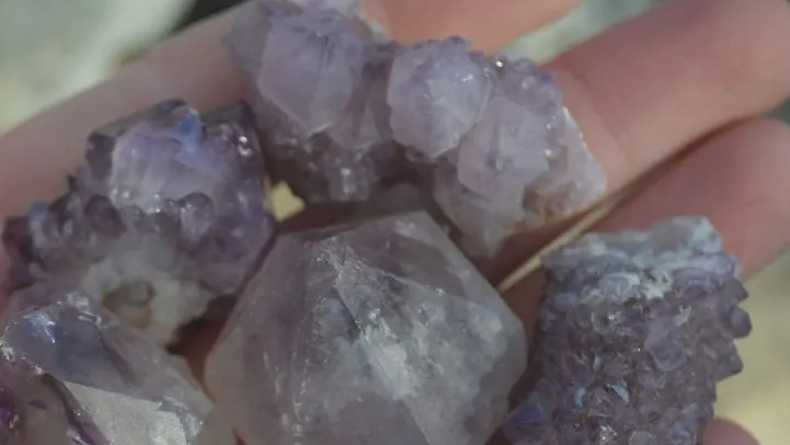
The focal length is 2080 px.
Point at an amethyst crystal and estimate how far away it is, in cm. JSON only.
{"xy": [407, 116], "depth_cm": 24.1}
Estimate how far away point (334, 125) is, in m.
0.247
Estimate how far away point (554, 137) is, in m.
0.243
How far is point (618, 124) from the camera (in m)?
0.262
